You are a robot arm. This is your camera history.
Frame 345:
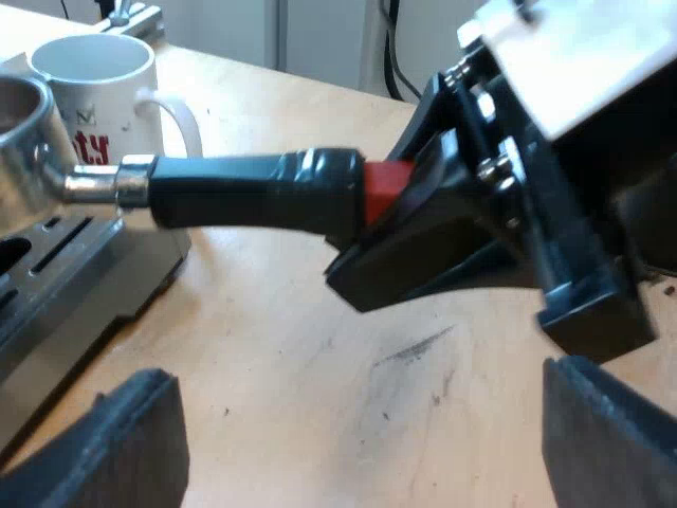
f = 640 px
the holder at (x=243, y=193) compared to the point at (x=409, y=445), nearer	the holder at (x=243, y=193)
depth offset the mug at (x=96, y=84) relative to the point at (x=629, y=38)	255 mm
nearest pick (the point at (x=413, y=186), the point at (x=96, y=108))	the point at (x=413, y=186)
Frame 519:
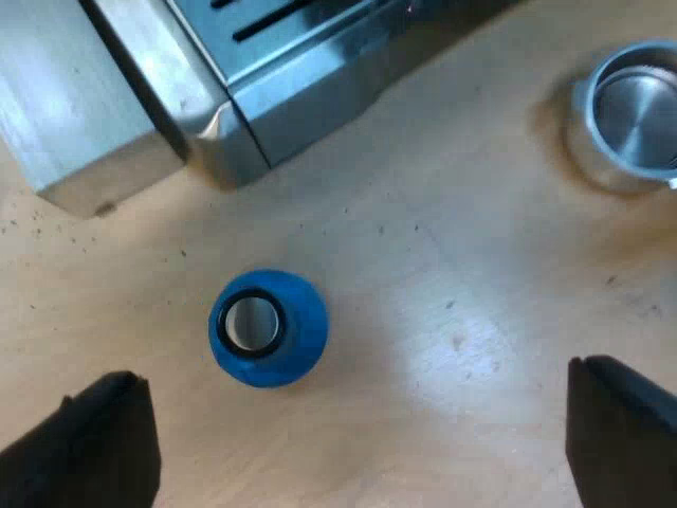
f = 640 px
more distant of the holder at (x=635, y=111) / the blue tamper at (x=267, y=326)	the holder
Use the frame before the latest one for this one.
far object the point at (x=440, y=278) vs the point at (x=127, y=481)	the point at (x=440, y=278)
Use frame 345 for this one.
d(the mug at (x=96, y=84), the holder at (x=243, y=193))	247 mm
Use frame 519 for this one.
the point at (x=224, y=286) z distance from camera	292 mm
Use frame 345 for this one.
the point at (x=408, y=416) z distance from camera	350 mm
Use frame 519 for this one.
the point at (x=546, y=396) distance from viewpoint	289 mm
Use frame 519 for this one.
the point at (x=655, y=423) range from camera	92 mm
